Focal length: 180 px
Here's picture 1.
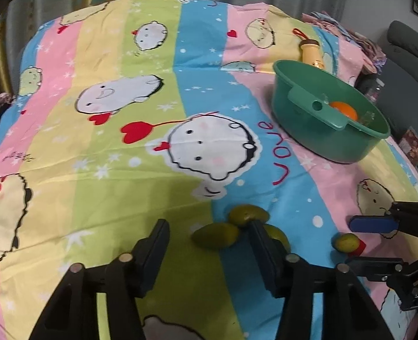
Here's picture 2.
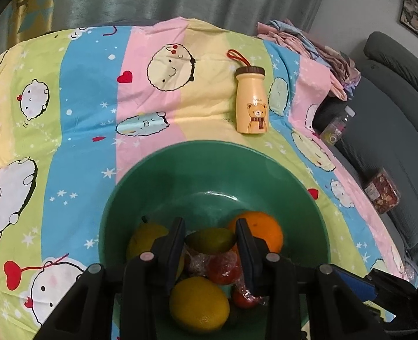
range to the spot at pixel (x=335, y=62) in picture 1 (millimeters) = 452
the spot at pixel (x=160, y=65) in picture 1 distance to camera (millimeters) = 358
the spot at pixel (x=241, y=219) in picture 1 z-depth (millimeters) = 125
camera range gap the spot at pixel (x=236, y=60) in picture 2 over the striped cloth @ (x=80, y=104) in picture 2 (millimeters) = 83
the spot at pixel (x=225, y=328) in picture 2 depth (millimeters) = 118
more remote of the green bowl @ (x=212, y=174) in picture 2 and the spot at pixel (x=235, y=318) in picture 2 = green bowl @ (x=212, y=174) in picture 2
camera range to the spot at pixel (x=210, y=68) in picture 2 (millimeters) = 321
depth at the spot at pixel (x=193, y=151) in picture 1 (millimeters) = 182
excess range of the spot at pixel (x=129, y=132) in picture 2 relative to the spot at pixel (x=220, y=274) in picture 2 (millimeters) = 160
